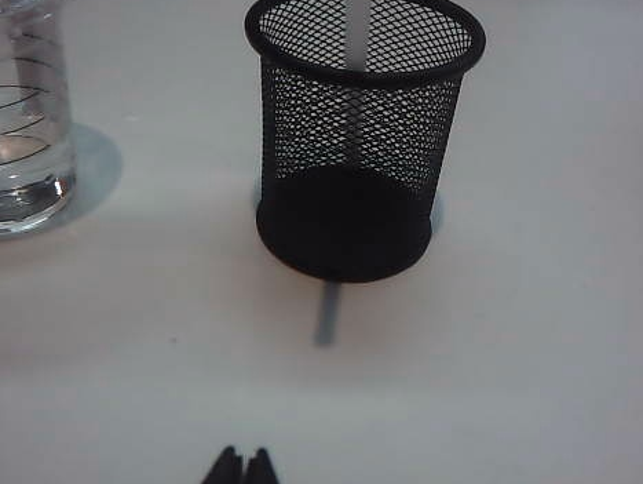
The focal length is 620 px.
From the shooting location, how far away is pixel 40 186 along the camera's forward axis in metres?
0.270

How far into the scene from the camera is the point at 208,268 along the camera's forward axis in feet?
0.888

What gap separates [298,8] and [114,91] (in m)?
0.168

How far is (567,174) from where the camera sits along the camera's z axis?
342 millimetres

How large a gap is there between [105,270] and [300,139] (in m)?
0.103

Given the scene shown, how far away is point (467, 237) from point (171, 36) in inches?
10.34

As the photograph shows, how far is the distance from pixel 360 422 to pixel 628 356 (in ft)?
0.371

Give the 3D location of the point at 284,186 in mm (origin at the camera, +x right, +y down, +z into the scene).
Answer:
(-15, -23, 259)

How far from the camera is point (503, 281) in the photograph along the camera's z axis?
10.94 inches

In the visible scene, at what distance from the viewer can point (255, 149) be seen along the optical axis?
340 mm

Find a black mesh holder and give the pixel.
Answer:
(365,178)

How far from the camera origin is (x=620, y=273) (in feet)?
0.942

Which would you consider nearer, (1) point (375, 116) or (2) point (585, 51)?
(1) point (375, 116)

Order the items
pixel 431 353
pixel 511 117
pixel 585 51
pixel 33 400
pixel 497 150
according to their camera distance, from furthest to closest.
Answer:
1. pixel 585 51
2. pixel 511 117
3. pixel 497 150
4. pixel 431 353
5. pixel 33 400

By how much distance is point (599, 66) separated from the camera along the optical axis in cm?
44.3

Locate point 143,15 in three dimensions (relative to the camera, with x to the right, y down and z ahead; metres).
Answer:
(-0.131, -0.166, 0.457)

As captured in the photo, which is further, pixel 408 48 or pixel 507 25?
pixel 507 25

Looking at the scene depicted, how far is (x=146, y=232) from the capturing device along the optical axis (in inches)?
11.22
